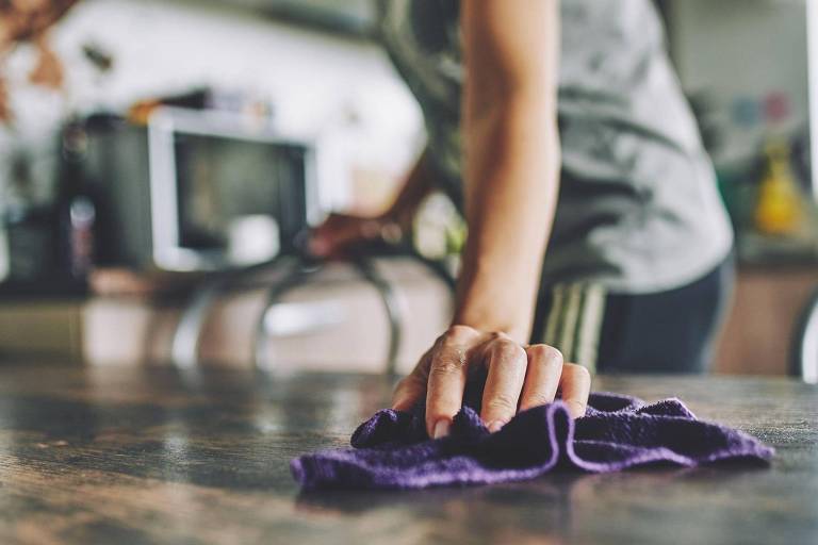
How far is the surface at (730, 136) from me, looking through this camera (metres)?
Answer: 3.995
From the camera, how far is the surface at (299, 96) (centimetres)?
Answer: 423.3
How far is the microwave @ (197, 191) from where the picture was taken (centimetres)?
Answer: 306.2
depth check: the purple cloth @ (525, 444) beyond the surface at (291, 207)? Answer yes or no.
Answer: no
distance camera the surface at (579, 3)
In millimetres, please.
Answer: 1356
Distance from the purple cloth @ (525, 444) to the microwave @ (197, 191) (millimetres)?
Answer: 2420
